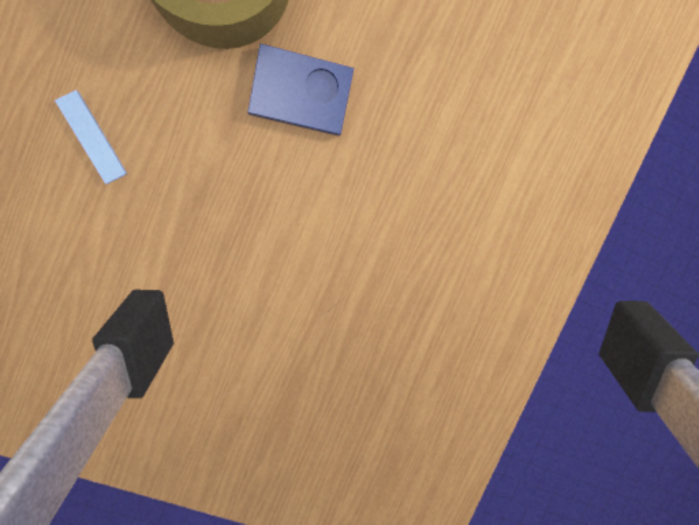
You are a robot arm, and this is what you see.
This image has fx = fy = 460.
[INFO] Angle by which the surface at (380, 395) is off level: 0°
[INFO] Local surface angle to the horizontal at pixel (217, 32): 90°
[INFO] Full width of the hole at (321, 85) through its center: 24 mm
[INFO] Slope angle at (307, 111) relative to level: 0°
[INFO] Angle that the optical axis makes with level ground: 78°
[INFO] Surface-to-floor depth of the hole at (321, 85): 5 mm
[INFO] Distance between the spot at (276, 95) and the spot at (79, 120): 137 mm
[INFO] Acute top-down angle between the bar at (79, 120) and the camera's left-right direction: 63°
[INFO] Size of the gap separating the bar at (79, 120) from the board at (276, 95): 97 mm
